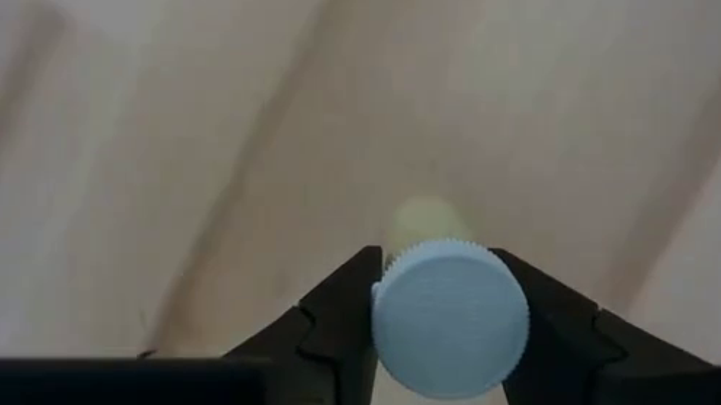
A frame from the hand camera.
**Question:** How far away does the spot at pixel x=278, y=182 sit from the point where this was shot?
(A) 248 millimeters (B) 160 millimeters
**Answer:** B

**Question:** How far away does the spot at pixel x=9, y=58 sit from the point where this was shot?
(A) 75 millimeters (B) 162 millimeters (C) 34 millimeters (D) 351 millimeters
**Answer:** B

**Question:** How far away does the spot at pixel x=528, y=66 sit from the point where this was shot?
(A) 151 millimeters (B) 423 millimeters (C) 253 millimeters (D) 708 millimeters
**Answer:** A

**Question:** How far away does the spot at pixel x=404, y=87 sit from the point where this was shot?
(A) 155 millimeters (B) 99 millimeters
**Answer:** A

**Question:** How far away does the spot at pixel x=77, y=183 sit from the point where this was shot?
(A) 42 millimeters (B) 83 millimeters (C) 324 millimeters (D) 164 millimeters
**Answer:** D

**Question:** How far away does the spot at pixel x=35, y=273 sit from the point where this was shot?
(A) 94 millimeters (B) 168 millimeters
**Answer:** B

